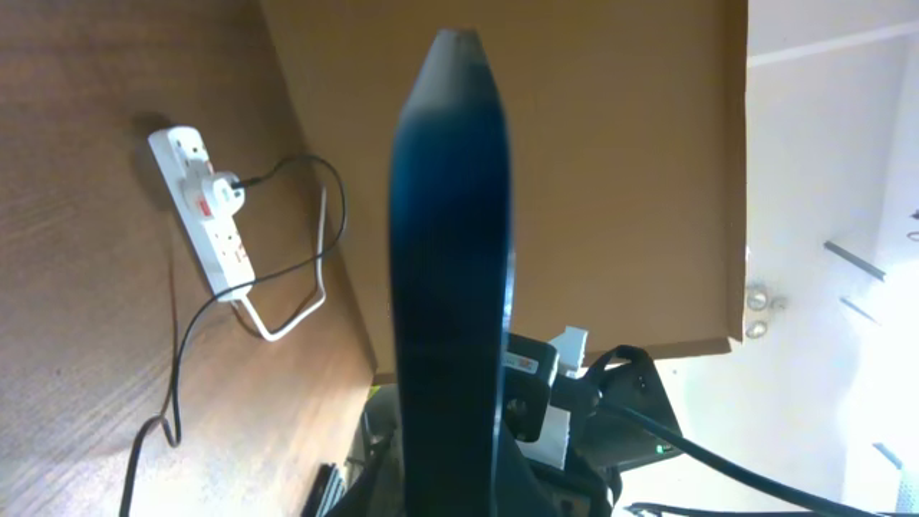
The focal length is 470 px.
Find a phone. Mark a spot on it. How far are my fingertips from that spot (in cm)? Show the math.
Where the fingertips would meet: pixel (456, 424), depth ~ 9.5 cm
Phone: pixel (448, 259), depth ~ 5.1 cm
Ahead = object depth - fingertip depth = 5.1 - 9.5 = -4.4 cm
Right of the fingertips ~ 0.0 cm
Down from the fingertips ~ -3.4 cm
Distance = sqrt(ahead**2 + right**2 + down**2) = sqrt((-4.4)**2 + 0.0**2 + (-3.4)**2) = 5.6 cm
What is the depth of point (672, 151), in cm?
83.3
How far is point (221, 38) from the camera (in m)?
0.679
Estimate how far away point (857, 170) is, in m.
2.269
